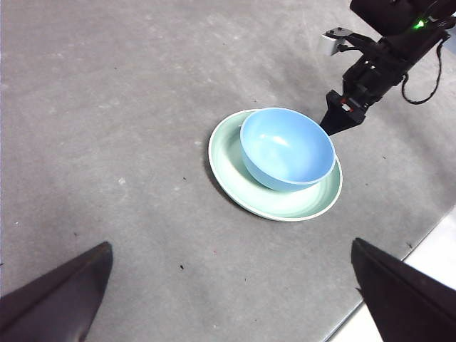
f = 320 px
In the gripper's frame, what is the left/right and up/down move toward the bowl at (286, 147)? Right by 3.2 in; down by 2.8 in
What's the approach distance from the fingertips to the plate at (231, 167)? 13.0 in
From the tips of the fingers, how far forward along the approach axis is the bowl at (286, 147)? 14.9 in
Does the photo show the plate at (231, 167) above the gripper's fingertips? Yes
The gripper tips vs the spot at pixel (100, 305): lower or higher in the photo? Higher
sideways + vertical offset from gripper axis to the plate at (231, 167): Left by 0.1 in; down by 3.4 in
